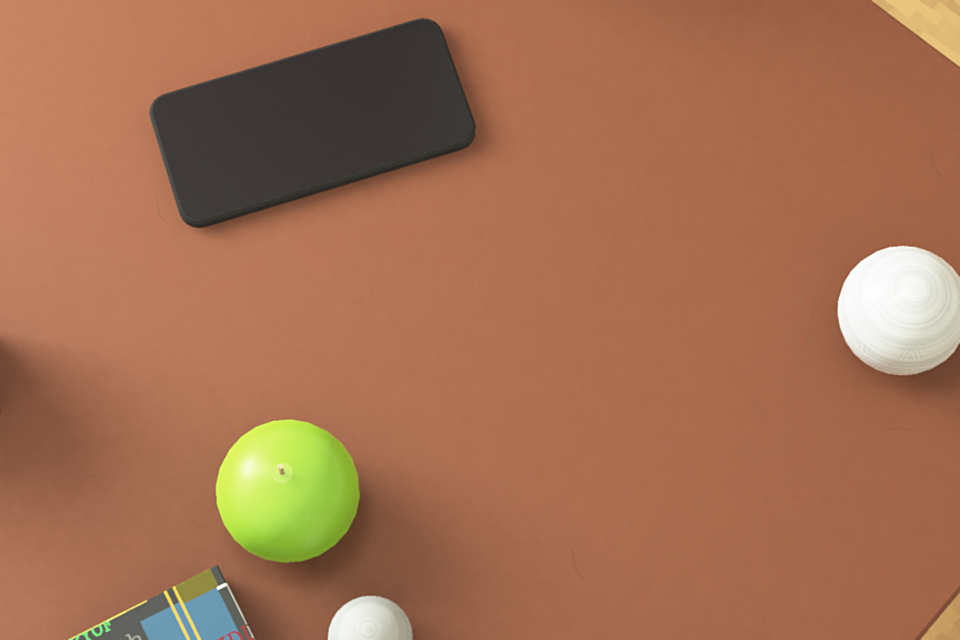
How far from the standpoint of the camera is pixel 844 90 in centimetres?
121.5

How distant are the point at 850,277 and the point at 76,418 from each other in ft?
1.273

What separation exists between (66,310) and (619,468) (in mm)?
290

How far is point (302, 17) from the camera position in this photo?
1233 mm

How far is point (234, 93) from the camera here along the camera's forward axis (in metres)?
1.209

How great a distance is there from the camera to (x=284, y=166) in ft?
3.920

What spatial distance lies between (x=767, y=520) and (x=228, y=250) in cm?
30.4

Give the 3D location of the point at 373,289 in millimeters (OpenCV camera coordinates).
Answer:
(-54, -15, 1180)

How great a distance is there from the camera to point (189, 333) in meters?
1.173

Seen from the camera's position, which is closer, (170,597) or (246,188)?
(170,597)

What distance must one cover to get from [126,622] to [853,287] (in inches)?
15.04

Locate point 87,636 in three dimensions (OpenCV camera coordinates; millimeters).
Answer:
(-184, 148, 1093)

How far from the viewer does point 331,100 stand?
1.207m

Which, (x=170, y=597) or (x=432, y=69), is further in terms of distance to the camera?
(x=432, y=69)

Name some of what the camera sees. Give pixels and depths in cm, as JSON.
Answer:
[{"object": "ball", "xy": [901, 310], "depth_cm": 110.9}]

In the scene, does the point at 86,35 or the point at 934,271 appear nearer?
the point at 934,271

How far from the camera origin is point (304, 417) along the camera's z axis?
3.797 feet

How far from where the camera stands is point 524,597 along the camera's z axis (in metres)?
1.125
